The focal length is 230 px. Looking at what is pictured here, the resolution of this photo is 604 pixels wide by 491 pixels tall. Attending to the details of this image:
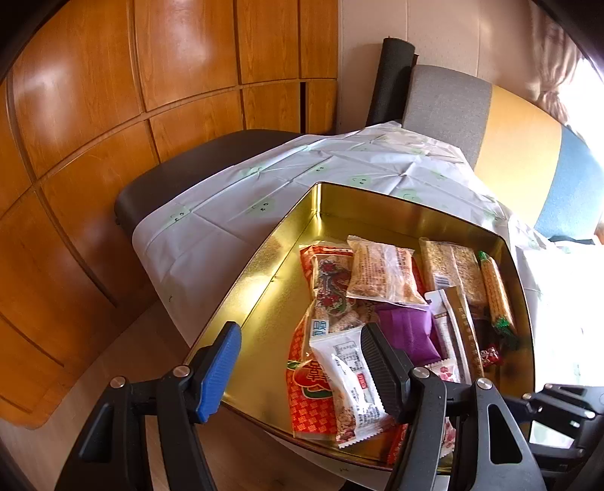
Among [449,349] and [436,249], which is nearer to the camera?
[449,349]

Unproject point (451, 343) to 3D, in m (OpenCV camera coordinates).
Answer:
(0.132, 0.070, 0.162)

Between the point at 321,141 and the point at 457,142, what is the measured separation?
660 millimetres

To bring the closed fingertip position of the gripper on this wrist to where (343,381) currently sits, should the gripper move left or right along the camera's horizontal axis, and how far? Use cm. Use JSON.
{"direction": "right", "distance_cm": 3.1}

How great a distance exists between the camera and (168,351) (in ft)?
2.306

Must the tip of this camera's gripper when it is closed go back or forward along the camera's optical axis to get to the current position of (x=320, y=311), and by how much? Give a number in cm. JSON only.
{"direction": "forward", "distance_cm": 6.8}

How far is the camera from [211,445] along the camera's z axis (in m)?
0.523

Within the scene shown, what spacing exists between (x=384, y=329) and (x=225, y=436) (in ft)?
2.227

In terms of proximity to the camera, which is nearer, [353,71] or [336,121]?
[353,71]

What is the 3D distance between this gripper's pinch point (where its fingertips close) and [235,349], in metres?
0.040

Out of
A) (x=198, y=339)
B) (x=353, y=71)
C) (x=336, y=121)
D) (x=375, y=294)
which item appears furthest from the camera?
(x=336, y=121)

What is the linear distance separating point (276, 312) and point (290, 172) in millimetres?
313

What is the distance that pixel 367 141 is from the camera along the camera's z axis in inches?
23.53

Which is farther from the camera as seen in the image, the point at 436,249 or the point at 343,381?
the point at 436,249

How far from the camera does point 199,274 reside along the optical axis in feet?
0.862

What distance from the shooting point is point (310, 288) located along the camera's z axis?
230 millimetres

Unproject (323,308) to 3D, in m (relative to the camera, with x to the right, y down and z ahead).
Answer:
(0.020, 0.039, 0.200)

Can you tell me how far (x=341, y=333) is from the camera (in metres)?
0.177

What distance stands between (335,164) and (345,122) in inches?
42.42

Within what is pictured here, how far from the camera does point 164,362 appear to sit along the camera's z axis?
0.672m

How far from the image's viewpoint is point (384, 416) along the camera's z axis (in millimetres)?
135

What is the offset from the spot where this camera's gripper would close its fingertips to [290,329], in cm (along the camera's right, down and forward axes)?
(-0.9, 2.7, 8.1)

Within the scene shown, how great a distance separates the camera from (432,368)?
15.1 cm

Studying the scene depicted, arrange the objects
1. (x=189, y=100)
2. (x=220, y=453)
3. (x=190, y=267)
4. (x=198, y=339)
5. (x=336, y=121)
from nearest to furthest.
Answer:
(x=198, y=339)
(x=190, y=267)
(x=220, y=453)
(x=189, y=100)
(x=336, y=121)

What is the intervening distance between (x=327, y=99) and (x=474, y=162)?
883 millimetres

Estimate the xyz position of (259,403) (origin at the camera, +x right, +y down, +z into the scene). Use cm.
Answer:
(-3.3, 11.4, 16.4)

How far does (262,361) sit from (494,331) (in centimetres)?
24.6
